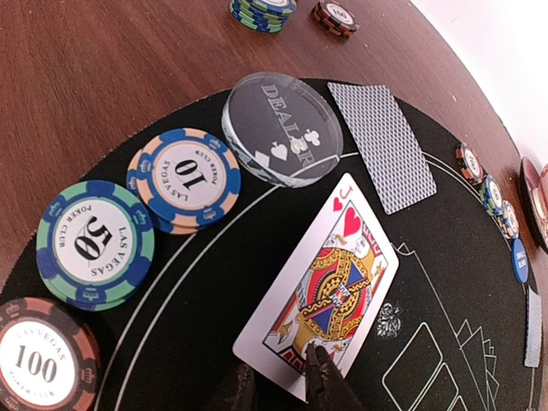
What is the Euclidean distance from the gripper fingertips to the blue disc @ (520,261) (centimeters)? 28.5cm
